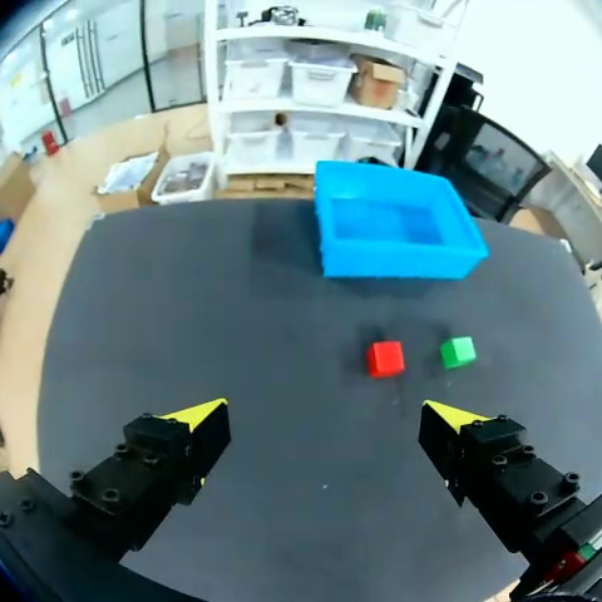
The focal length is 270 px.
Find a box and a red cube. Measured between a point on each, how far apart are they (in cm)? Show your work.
Box: pixel (401, 264), depth ≈ 32.1 cm
Red cube: pixel (385, 359), depth ≈ 26.6 cm
Gap across the image ≈ 11.4 cm
Depth gap = 32.1 − 26.6 = 5.5 cm
Total distance = √(gap across the image² + depth gap²) = √(11.4² + 5.5²) = 12.7 cm
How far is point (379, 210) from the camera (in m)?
0.41
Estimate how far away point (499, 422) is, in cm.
6.1
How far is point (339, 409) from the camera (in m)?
0.26
